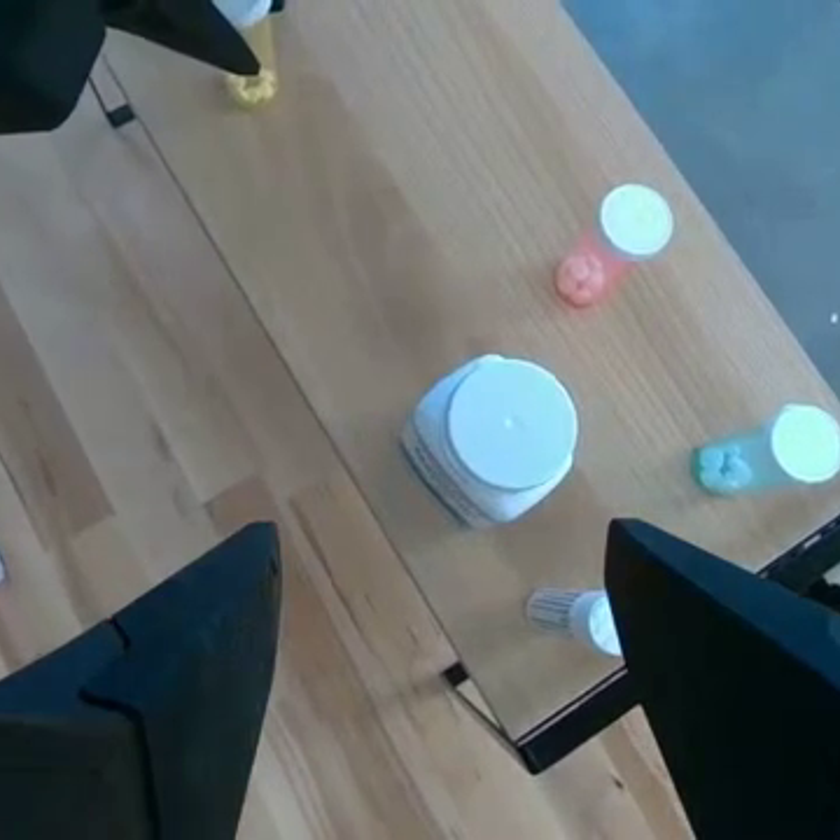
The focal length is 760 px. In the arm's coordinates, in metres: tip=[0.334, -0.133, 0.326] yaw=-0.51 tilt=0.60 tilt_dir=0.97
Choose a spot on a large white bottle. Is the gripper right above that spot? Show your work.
Large white bottle: at (491, 437)
Going straight down, the gripper lands at: (365, 593)
Offset right in the image ≈ 0.027 m
Offset up in the image ≈ 0.039 m
Image right, in the arm's axes = (cos(yaw), sin(yaw)) = (cos(-0.51), sin(-0.51)) = (0.873, -0.488)
Image up, in the arm's axes = (-sin(yaw), cos(yaw)) = (0.488, 0.873)
Move = offset right · image right + offset up · image up = 0.027 · (0.873, -0.488) + 0.039 · (0.488, 0.873) = (0.043, 0.021) m
Target = tip + move = (0.334, -0.133) + (0.043, 0.021) = (0.377, -0.112) m
Distance to move = √(0.043² + 0.021²) = 0.048 m
Lined up (within 0.02 m)? 0.048 ≥ 0.02, so no
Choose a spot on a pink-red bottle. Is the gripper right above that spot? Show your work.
Pink-red bottle: at (614, 243)
Going straight down, the gripper lands at: (365, 593)
Offset right in the image ≈ 0.078 m
Offset up in the image ≈ 0.115 m
Image right, in the arm's axes = (cos(yaw), sin(yaw)) = (cos(-0.51), sin(-0.51)) = (0.873, -0.488)
Image up, in the arm's axes = (-sin(yaw), cos(yaw)) = (0.488, 0.873)
Move = offset right · image right + offset up · image up = 0.078 · (0.873, -0.488) + 0.115 · (0.488, 0.873) = (0.124, 0.062) m
Target = tip + move = (0.334, -0.133) + (0.124, 0.062) = (0.458, -0.071) m
Distance to move = √(0.124² + 0.062²) = 0.139 m
Lined up (within 0.02 m)? 0.139 ≥ 0.02, so no
